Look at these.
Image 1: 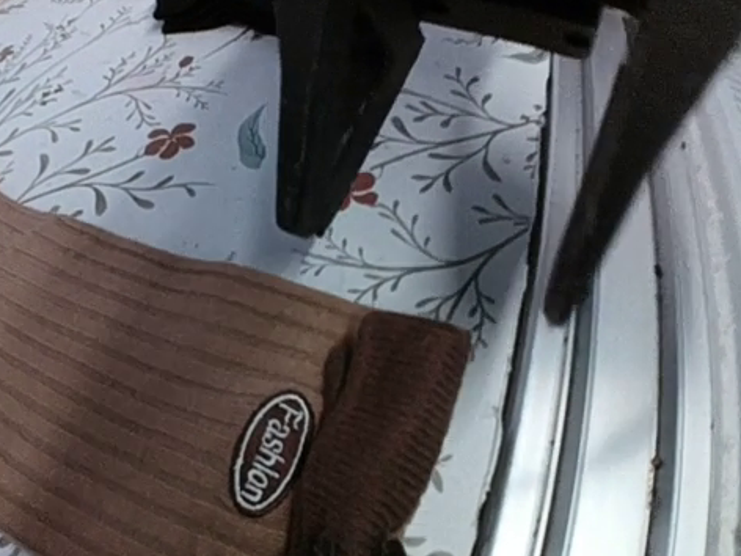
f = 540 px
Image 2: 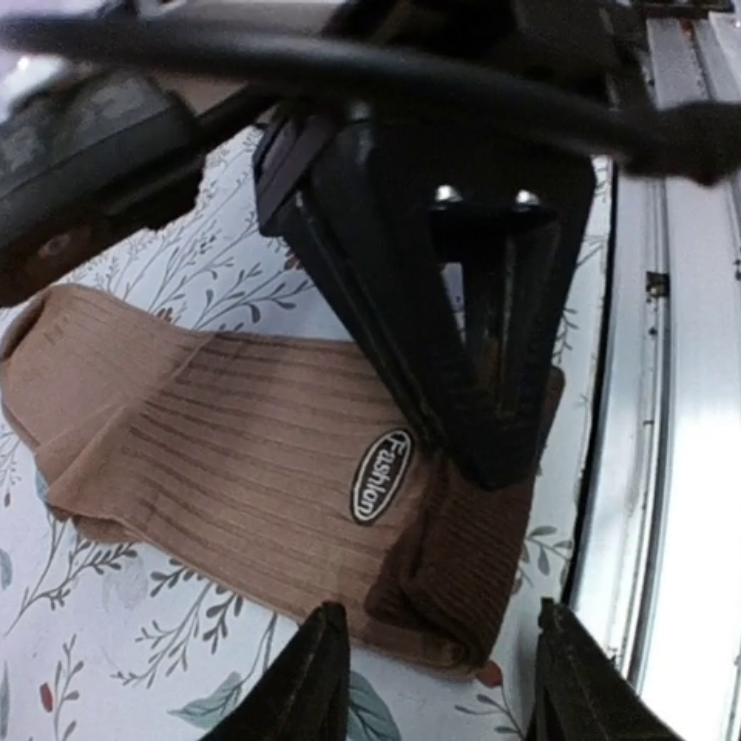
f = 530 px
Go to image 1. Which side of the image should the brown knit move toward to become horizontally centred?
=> Right
